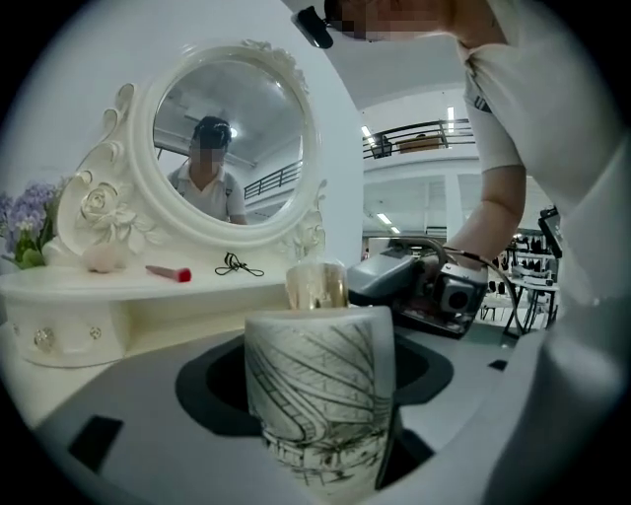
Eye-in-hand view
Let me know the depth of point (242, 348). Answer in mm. around 66mm
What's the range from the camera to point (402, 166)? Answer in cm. around 237.3cm
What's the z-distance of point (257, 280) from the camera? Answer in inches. around 8.5in
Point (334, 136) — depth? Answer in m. around 0.593m
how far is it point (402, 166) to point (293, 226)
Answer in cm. around 304.1cm
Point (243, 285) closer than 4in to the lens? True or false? false
